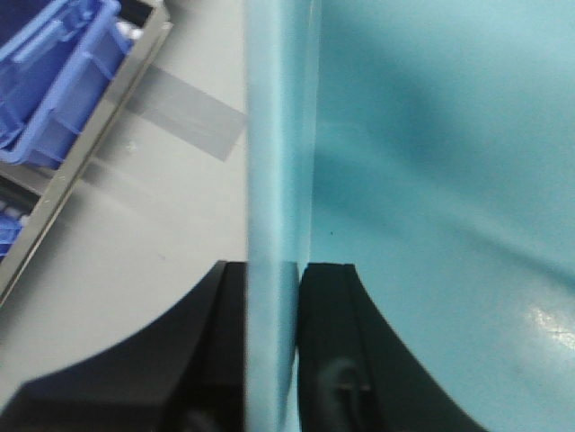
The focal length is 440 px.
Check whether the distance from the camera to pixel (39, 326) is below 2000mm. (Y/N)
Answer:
Y.
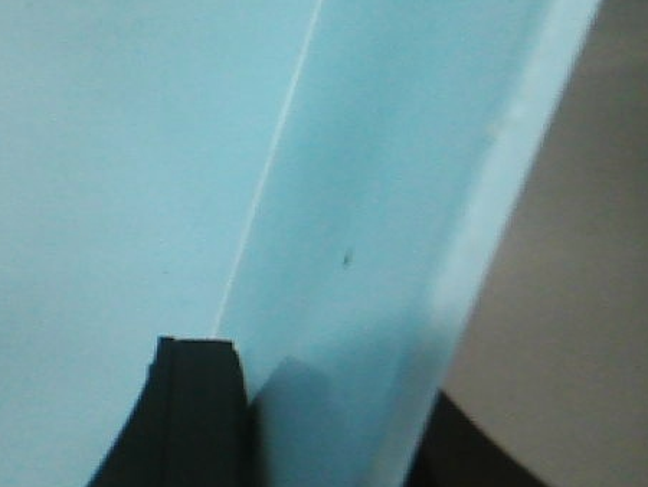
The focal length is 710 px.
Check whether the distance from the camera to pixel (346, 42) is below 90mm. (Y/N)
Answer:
N.
